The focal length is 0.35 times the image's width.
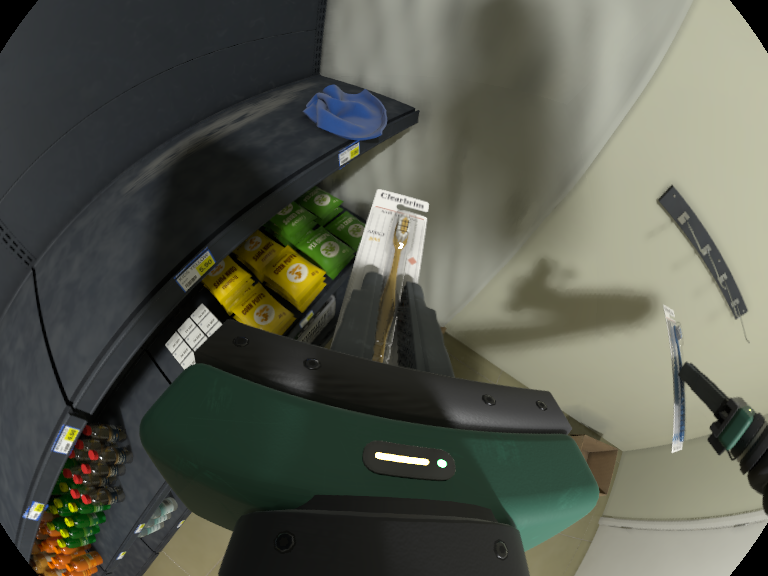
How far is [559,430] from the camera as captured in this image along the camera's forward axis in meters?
0.06

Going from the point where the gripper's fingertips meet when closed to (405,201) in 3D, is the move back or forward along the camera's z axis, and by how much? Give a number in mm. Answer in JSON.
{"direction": "forward", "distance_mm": 54}

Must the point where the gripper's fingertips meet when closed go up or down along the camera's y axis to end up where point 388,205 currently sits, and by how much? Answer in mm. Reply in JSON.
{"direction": "up", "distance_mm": 77}

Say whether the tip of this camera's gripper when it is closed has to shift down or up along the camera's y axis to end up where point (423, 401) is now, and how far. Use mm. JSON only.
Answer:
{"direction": "down", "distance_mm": 25}

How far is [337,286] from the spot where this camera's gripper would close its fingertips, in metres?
0.74

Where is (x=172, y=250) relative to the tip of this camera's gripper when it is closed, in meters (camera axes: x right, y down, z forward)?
(-0.291, -0.055, 0.102)

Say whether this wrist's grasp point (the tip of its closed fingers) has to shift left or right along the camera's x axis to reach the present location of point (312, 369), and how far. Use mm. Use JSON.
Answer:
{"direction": "left", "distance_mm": 22}

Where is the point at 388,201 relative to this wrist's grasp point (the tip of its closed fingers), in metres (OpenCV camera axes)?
(0.000, -0.081, 0.050)

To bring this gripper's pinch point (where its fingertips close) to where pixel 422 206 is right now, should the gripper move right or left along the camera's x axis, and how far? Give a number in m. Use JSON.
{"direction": "right", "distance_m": 0.031}

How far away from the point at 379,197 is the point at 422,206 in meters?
0.04

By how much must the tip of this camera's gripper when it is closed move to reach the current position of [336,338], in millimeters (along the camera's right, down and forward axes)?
(-22, 15, -87)

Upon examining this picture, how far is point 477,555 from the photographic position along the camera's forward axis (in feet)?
0.08

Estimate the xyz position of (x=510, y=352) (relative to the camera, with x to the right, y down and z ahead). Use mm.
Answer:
(614, 313, 1194)

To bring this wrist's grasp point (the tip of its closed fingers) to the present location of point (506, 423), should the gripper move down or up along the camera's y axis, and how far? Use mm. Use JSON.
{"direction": "down", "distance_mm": 33}

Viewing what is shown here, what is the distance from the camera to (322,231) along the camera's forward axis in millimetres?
895

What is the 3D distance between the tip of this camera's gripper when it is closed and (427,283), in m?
1.01

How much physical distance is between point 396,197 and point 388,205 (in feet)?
0.04

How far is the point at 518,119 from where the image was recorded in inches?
19.69

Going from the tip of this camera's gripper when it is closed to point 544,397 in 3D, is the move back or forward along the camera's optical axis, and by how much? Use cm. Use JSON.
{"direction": "back", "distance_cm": 11.1}
